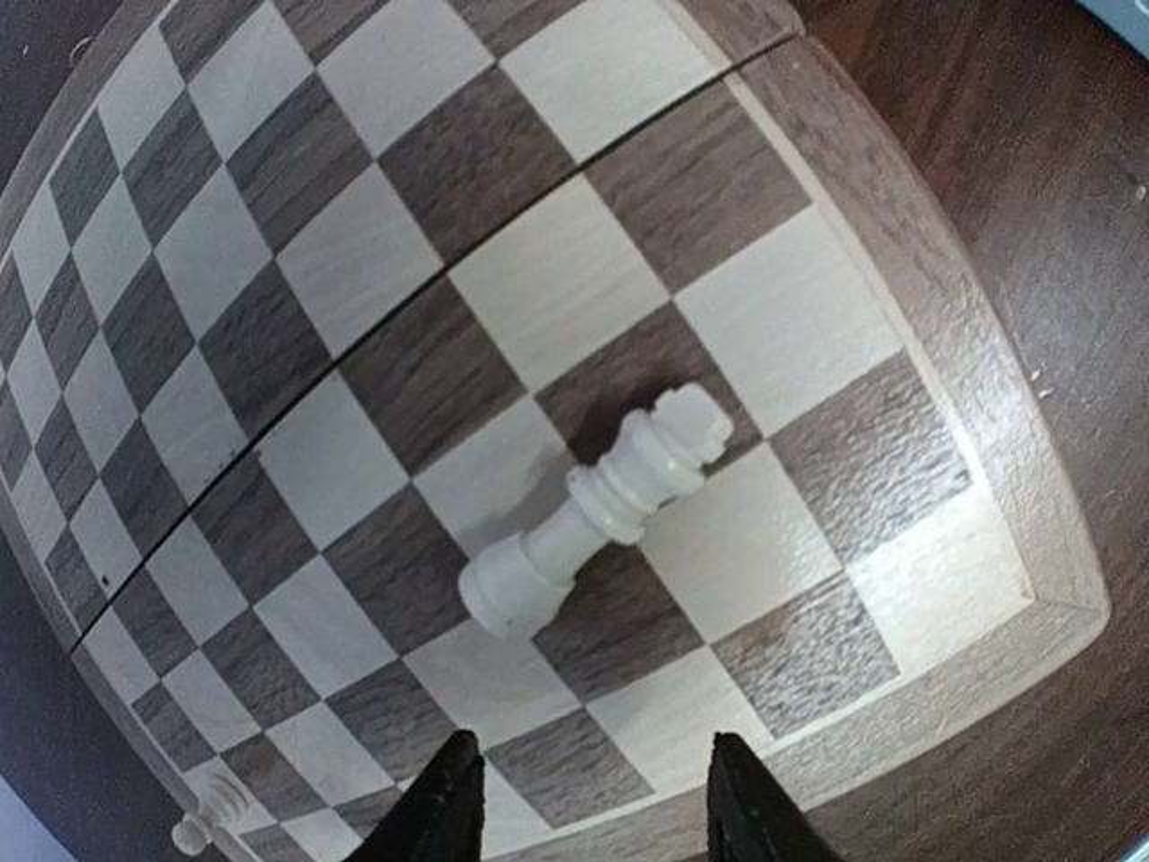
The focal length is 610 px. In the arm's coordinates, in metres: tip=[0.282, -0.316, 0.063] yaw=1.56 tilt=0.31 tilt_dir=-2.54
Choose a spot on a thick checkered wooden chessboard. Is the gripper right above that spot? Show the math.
Thick checkered wooden chessboard: at (352, 270)
Where the gripper would land: (621, 681)
Offset right in the image ≈ -0.055 m
Offset up in the image ≈ 0.083 m
Image right, in the arm's axes = (cos(yaw), sin(yaw)) = (cos(1.56), sin(1.56)) = (0.011, 1.000)
Image up, in the arm's axes = (-sin(yaw), cos(yaw)) = (-1.000, 0.011)
Move = offset right · image right + offset up · image up = -0.055 · (0.011, 1.000) + 0.083 · (-1.000, 0.011) = (-0.084, -0.054) m
Goal = tip + move = (0.282, -0.316) + (-0.084, -0.054) = (0.198, -0.370) m
Length of the move = √((-0.084)² + (-0.054)²) = 0.100 m
Lined up (within 0.02 m)? 0.100 ≥ 0.02, so no
